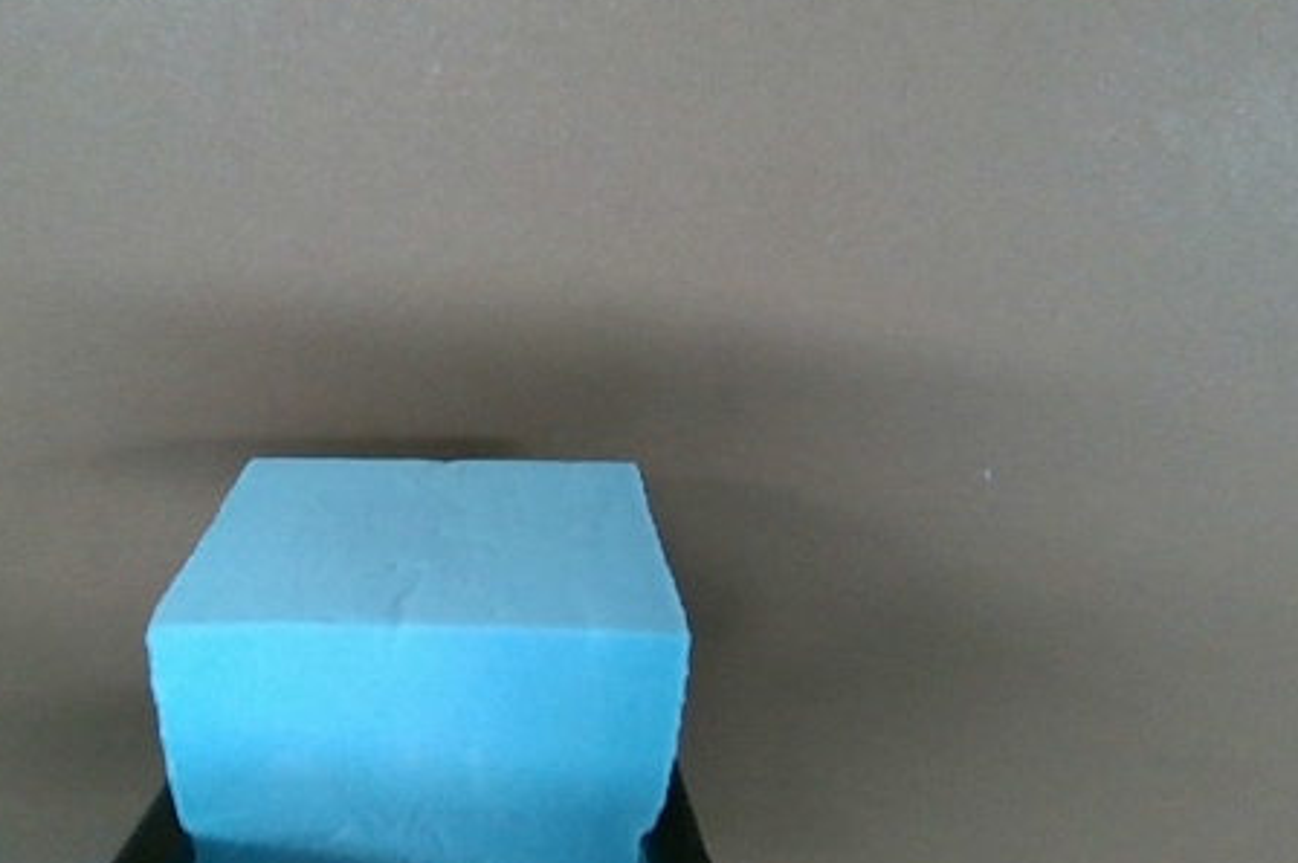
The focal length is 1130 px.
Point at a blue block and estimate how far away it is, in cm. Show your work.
Position in the image: (421, 661)
Opposite edges: (166, 760), (670, 760)
Size in the image = 670 - 166 = 504 px
Physical size ≈ 5.9 cm
Depth = focal length * physical size / size in the image = 1130 * 5.9 / 504 = 13.2 cm
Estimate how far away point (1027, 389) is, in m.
0.198
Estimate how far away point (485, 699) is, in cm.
12.9
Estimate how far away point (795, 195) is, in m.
0.186
